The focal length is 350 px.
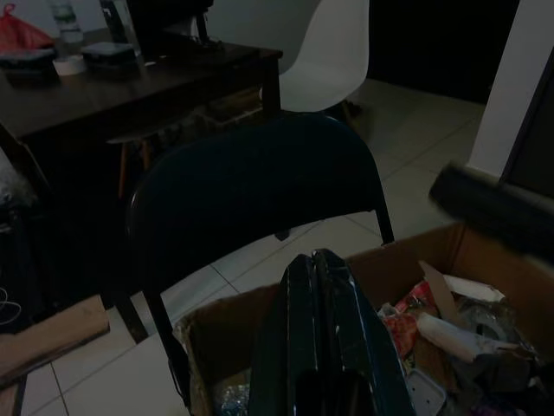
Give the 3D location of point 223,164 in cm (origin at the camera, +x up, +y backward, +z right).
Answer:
(6.3, -51.3, -8.5)

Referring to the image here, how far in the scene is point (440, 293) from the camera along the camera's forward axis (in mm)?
522

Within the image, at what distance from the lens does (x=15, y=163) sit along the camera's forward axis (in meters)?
1.42

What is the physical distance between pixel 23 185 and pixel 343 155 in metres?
1.41

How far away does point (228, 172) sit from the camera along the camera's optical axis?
0.52m

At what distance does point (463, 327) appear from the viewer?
1.598 ft

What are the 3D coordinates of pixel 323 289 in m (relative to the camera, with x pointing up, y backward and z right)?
(-0.020, -0.086, 0.010)

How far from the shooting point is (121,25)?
97.1 cm

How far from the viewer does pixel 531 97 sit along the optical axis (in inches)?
48.37

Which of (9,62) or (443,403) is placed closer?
(443,403)

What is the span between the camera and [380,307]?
0.57 meters

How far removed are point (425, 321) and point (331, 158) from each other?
0.911ft

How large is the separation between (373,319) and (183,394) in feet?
1.73

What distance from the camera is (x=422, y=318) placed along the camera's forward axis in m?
0.48

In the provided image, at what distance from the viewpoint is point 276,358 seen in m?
0.07

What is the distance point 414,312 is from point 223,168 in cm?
34.1

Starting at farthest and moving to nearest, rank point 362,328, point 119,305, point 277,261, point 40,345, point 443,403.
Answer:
point 277,261, point 119,305, point 443,403, point 40,345, point 362,328

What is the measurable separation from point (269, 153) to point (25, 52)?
919 millimetres

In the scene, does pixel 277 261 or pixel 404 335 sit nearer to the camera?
pixel 404 335

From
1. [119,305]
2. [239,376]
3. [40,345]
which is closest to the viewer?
[40,345]

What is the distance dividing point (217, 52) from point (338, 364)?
3.470ft

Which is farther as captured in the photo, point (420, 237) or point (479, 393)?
point (420, 237)

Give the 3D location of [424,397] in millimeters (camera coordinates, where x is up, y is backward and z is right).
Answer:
(-223, -416, 167)
